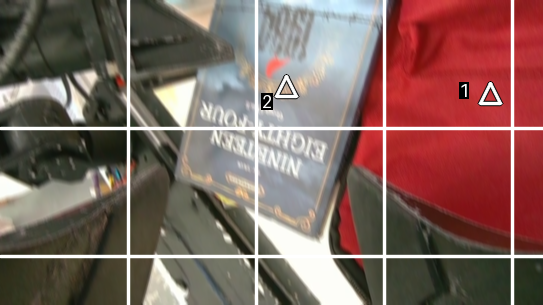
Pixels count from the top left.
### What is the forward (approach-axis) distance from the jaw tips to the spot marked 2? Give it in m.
0.112m

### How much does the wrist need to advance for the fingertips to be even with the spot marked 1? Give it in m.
0.059m

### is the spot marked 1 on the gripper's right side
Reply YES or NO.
YES

